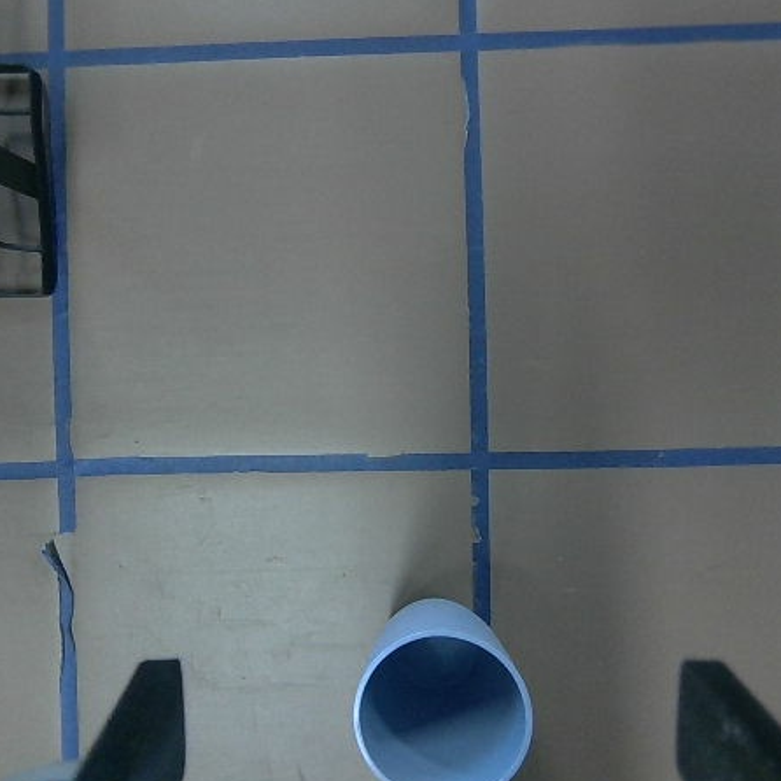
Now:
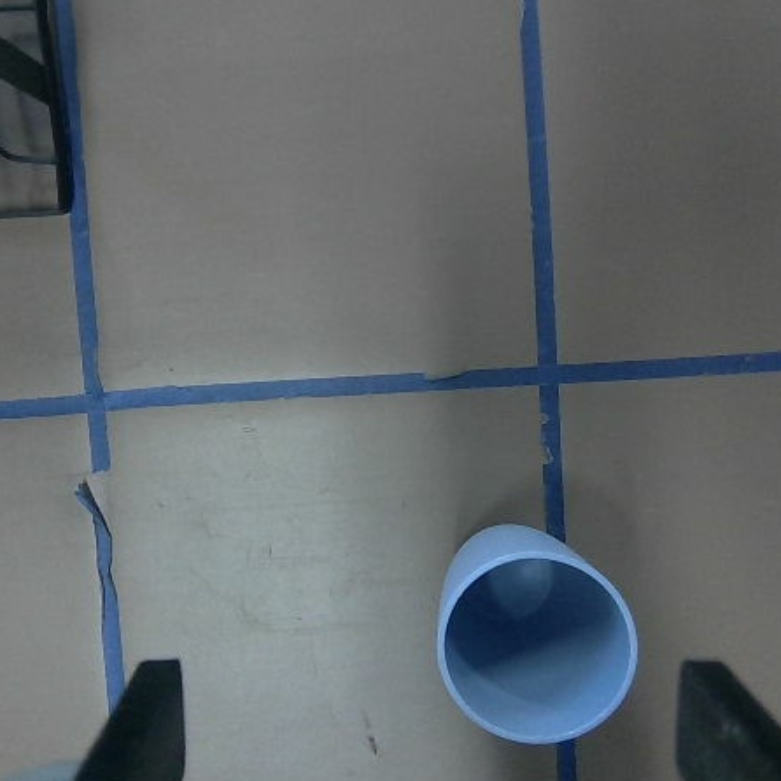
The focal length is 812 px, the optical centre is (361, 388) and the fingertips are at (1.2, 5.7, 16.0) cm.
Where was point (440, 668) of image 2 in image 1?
[355, 732]
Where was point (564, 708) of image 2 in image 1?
[469, 774]
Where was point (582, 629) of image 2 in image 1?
[489, 702]
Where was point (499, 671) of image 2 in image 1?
[416, 736]
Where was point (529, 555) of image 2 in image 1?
[440, 632]
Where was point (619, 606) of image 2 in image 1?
[516, 683]
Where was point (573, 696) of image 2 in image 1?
[477, 763]
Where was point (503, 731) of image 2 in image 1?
out of view
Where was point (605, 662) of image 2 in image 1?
[506, 734]
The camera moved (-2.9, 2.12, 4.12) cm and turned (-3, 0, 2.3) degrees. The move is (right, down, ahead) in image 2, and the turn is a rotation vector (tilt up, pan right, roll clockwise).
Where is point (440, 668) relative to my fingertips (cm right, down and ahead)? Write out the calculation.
In image 1: (355, 732)
Lens distortion: small
Without the rotation = (355, 732) rotated by (3, 0, -2.3) degrees = (368, 683)
Parallax in x = 368 - 440 = -72 px
Pixels from centre = 368 - 361 = 7 px
Depth = (focal length * move right - pixels from centre * move ahead) / parallax = (812 * (-2.9) - 7 * 4.12) / (-72) = (-2354.8 - 28.84) / (-72) = -2383.64 / (-72) = 33.1 cm
Right of the camera = (x - centre x) * depth / focal length = (440 - 361) * 33.1 / 812 = 3.2 cm
Down from the camera = (y - centre y) * depth / focal length = (668 - 388) * 33.1 / 812 = 11.4 cm
From the fingertips = (right, down, depth) - fingertips = (3.2, 11.4, 33.1) - (1.2, 5.7, 16.0) = (2.0, 5.7, 17.1) cm
Would closing now pinch that exact spot? no
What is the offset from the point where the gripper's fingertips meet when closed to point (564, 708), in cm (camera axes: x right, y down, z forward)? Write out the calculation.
In image 1: (469, 774)
Lens distortion: small
Without the rotation = (469, 774) rotated by (3, 0, -2.3) degrees = (481, 719)
Parallax in x = 481 - 564 = -83 px
Pixels from centre = 481 - 361 = 120 px
Depth = (focal length * move right - pixels from centre * move ahead) / parallax = (812 * (-2.9) - 120 * 4.12) / (-83) = (-2354.8 - 494.4) / (-83) = -2849.2 / (-83) = 34.3 cm
Right of the camera = (x - centre x) * depth / focal length = (564 - 361) * 34.3 / 812 = 8.6 cm
Down from the camera = (y - centre y) * depth / focal length = (708 - 388) * 34.3 / 812 = 13.5 cm
From the fingertips = (right, down, depth) - fingertips = (8.6, 13.5, 34.3) - (1.2, 5.7, 16.0) = (7.4, 7.8, 18.3) cm
Would closing now pinch that exact spot? no
